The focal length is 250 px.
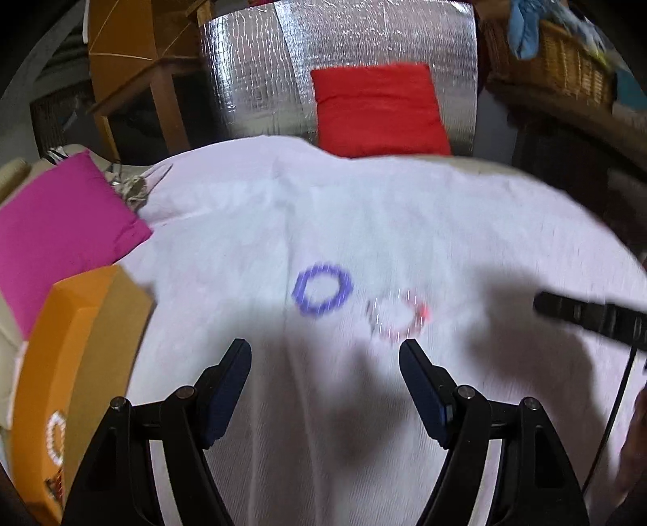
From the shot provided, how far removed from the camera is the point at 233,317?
0.218 metres

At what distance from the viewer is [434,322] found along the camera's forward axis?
0.180 metres

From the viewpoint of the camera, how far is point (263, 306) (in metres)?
0.223

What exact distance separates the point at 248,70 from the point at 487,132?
945mm

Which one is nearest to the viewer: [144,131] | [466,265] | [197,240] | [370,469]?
[370,469]

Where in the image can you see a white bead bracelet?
(54, 441)

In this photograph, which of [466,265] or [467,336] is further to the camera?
[466,265]

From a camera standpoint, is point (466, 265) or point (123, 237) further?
point (123, 237)

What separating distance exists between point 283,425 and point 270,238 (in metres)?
0.223

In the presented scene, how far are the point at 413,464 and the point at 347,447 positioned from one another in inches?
1.72

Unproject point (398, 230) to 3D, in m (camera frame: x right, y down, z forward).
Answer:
(0.088, -0.055, 0.278)

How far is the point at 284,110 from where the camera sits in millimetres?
762

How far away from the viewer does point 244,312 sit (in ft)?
0.724

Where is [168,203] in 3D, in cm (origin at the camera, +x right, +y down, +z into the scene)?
(-34.5, -16.6, 46.1)

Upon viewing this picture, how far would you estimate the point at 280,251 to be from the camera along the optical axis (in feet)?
0.922

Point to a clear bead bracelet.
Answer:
(398, 319)

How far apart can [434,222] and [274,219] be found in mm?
218

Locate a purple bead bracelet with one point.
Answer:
[322, 295]

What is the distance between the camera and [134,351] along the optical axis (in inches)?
7.32

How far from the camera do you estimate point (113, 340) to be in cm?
15.9
